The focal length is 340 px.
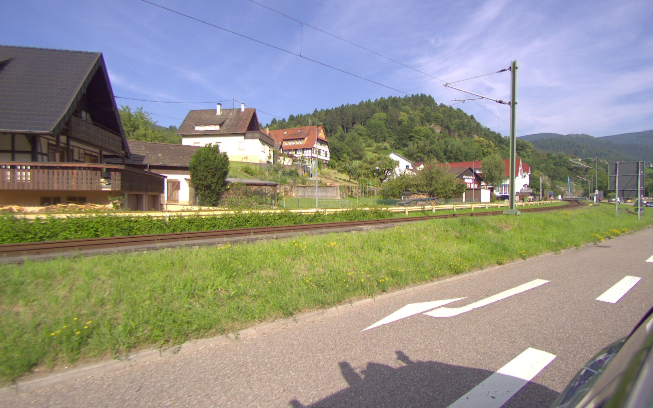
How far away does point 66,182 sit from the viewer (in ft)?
52.7

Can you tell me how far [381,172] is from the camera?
64.0 m

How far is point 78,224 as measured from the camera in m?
10.5

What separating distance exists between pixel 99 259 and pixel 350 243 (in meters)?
4.59

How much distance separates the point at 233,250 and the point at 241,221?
28.6ft

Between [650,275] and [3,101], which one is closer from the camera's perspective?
[650,275]

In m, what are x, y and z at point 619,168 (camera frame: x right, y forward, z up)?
(25.44, 28.86, 2.58)

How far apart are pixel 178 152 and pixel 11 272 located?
28218 millimetres

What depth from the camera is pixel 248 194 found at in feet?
97.7

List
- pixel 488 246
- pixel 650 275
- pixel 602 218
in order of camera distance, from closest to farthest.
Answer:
1. pixel 650 275
2. pixel 488 246
3. pixel 602 218

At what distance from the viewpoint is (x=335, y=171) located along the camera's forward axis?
70.3 metres

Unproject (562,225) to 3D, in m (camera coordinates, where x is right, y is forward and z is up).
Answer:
(10.78, 15.14, -1.12)

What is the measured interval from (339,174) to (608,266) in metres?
60.4

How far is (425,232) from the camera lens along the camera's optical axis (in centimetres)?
947

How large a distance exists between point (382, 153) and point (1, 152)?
55.1m

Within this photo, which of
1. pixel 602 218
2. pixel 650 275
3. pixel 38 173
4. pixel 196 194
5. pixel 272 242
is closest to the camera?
pixel 272 242

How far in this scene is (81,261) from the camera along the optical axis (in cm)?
468

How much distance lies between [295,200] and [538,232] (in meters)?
29.0

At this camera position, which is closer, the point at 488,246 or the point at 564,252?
the point at 488,246

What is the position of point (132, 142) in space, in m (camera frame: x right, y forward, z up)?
(-16.16, 28.72, 4.70)

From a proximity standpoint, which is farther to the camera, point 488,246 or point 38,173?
point 38,173

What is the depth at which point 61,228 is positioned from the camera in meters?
10.3

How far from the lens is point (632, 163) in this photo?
28287 mm
